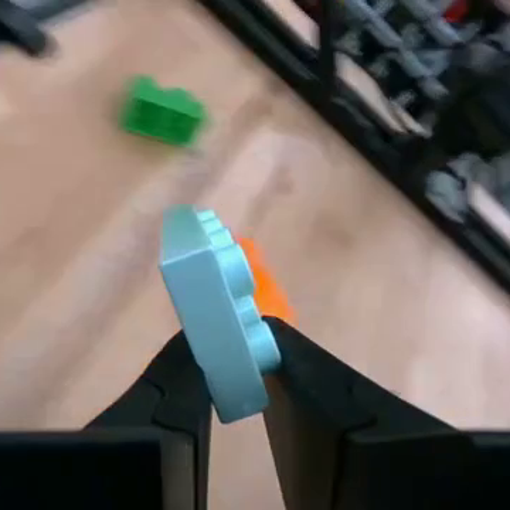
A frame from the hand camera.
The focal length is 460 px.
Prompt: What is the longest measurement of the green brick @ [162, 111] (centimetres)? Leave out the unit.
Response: 6.0

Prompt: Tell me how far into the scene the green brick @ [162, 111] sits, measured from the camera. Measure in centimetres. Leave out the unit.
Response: 34.7

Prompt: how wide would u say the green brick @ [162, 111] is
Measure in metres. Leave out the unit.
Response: 0.038

